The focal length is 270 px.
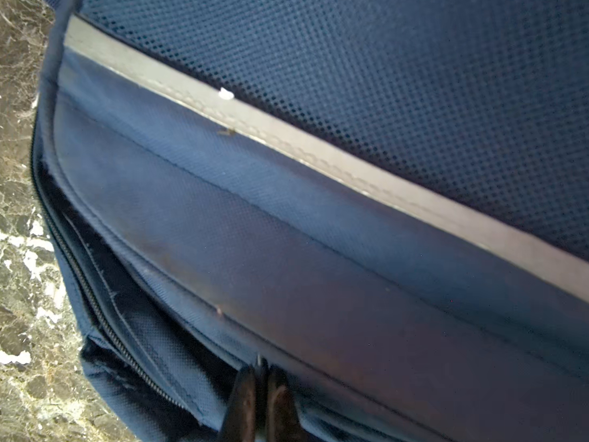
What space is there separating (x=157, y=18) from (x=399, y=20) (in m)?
0.058

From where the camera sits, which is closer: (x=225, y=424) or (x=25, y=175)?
(x=225, y=424)

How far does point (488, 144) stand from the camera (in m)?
0.070

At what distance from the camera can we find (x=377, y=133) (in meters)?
0.069

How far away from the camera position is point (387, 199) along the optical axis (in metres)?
0.072

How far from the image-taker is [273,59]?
0.217 feet

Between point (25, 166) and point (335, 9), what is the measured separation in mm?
228

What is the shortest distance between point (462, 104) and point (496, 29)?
14 mm

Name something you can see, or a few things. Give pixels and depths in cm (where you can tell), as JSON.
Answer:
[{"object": "zip", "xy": [91, 295]}, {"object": "silver reflective strip", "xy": [335, 159], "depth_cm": 6.9}]

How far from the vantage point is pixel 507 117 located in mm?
69

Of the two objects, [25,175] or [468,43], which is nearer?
[468,43]

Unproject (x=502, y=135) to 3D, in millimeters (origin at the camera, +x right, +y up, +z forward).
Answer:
(47, 18, 70)

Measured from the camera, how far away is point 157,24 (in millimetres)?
65

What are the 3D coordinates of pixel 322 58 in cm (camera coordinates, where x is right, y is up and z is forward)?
(0.6, 3.6, 6.6)

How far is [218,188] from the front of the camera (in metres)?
0.080

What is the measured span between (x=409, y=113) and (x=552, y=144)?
3.2 cm

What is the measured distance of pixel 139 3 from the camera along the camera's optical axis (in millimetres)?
63
